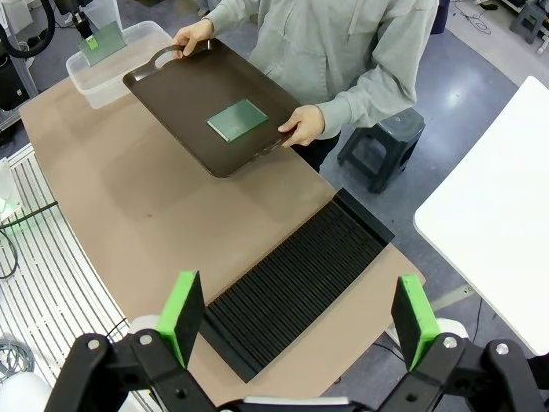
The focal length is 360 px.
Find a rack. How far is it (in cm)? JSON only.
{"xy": [298, 286], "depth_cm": 77.2}
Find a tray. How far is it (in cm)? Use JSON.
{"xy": [188, 82], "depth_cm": 83.2}
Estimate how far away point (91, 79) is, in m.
1.020
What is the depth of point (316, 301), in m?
0.759
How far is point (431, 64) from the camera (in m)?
2.710
